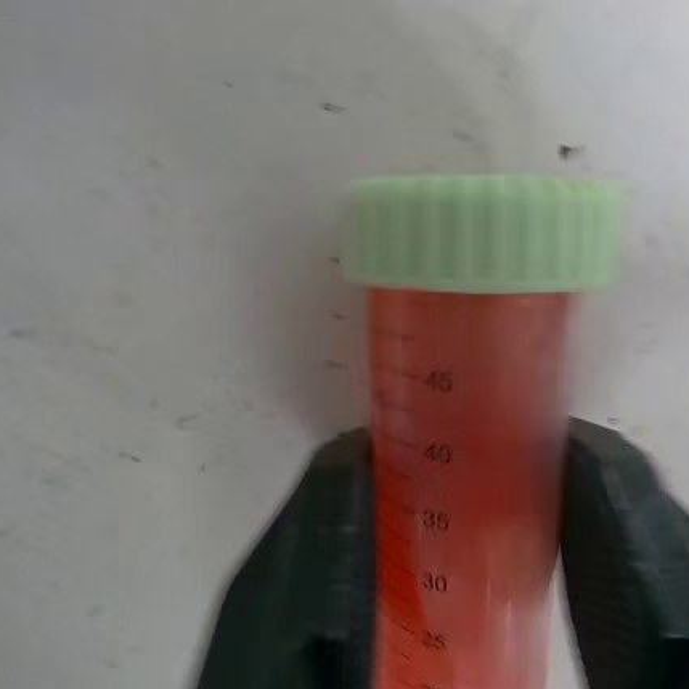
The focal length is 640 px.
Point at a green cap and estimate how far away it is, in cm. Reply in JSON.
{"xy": [436, 233], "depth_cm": 6.9}
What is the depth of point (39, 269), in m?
0.09
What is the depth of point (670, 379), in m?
0.10
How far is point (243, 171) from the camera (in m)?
0.09
